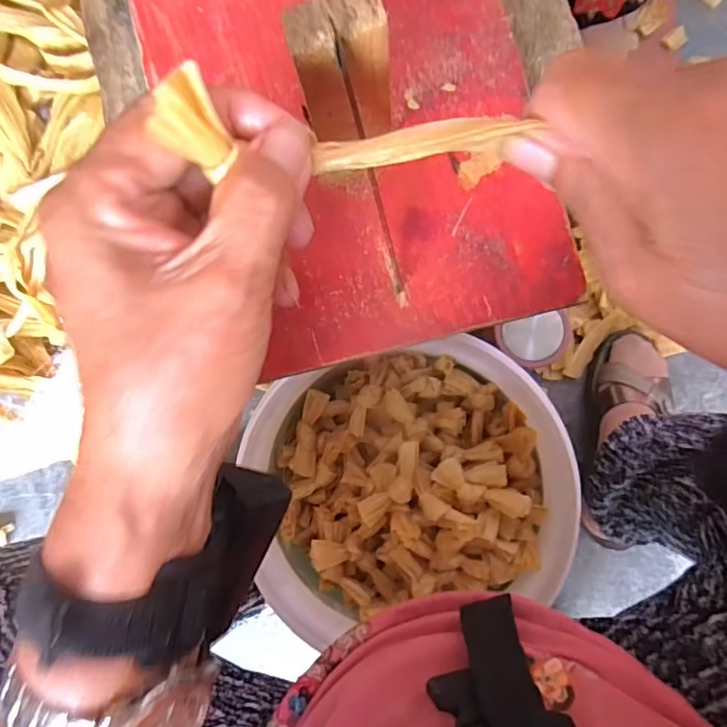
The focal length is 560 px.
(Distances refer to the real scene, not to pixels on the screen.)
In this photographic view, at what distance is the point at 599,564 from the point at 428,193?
1.917 ft

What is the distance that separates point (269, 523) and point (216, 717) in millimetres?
164

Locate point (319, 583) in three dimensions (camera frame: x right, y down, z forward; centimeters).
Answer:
(-3.9, 19.7, 50.1)

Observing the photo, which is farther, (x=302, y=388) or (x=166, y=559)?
(x=302, y=388)

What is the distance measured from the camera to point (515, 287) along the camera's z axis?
243 millimetres

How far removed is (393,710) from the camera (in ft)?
0.97

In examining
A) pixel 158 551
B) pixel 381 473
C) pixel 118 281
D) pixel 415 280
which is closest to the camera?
pixel 118 281

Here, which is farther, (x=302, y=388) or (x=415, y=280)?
(x=302, y=388)

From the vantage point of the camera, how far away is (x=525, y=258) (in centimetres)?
24.5

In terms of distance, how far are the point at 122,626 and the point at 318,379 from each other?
0.36 m

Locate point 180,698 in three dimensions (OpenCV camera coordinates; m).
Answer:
(-0.061, 0.112, 0.187)

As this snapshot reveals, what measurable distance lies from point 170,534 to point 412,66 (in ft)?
0.73

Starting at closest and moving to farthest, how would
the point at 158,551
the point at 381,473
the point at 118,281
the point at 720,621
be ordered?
the point at 118,281 → the point at 158,551 → the point at 720,621 → the point at 381,473

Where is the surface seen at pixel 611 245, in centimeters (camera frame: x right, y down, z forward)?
(7.0, -3.3, 15.8)

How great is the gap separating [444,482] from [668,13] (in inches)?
27.23

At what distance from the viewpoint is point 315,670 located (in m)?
0.35

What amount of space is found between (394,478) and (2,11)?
0.60 metres

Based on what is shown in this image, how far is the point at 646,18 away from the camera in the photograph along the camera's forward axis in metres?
0.71

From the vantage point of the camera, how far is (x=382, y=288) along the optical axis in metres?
0.25

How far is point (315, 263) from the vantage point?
0.822 ft

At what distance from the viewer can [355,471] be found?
20.01 inches

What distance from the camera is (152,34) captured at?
0.27 meters

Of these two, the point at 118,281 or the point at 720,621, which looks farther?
the point at 720,621
